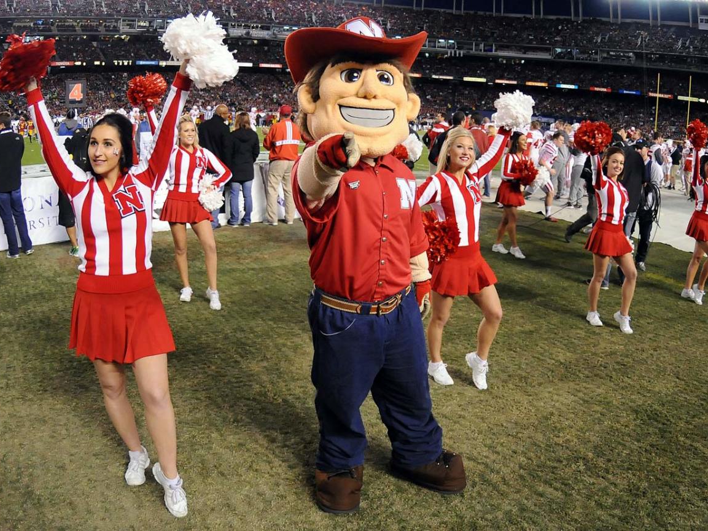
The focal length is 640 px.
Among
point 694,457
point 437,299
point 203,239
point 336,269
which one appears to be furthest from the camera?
point 203,239

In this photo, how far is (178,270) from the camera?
7.20m

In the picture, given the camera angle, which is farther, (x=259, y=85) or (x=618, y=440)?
(x=259, y=85)

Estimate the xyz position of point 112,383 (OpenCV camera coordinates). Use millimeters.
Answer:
(-1137, 559, 3017)

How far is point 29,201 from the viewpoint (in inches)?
318

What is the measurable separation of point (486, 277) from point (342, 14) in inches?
1727

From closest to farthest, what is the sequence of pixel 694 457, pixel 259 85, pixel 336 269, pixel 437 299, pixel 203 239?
pixel 336 269
pixel 694 457
pixel 437 299
pixel 203 239
pixel 259 85

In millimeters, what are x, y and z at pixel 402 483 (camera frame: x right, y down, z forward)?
(250, 1122, 3283)

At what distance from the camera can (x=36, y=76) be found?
113 inches

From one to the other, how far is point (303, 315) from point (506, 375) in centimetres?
200

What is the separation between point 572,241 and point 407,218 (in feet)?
22.6

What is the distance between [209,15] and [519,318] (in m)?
4.01

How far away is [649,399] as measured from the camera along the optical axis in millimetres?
4281

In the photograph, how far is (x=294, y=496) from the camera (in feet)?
10.3

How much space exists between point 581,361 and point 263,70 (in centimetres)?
4307

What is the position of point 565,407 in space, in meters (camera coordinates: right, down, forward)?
(1.37, 0.92, 4.12)

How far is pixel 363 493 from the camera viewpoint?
10.5 feet

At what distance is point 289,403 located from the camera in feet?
13.5

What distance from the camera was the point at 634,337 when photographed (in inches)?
216

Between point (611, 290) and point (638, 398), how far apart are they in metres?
2.89

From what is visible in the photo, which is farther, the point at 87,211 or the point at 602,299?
the point at 602,299

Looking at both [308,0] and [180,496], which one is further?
[308,0]

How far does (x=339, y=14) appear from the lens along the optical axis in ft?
146
